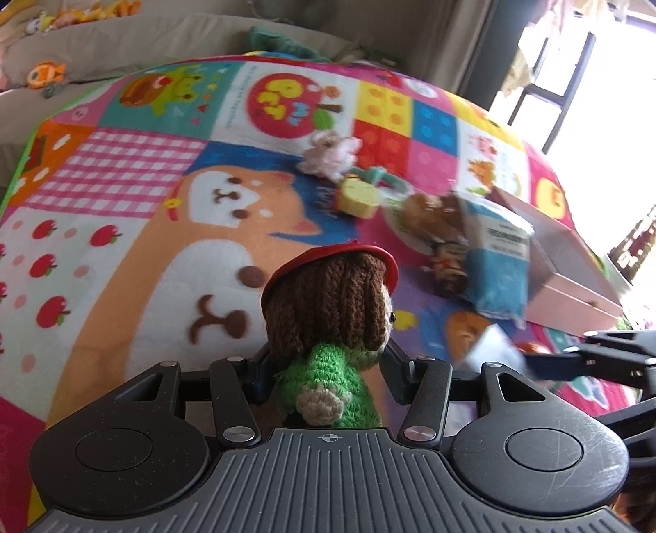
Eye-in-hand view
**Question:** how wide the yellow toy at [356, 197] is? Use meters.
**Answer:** about 0.044 m

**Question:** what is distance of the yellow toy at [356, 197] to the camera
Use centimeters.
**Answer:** about 29.7 cm

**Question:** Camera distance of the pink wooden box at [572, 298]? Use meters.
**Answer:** about 0.254 m

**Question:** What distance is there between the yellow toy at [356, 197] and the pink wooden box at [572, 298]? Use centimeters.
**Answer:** about 26.2 cm

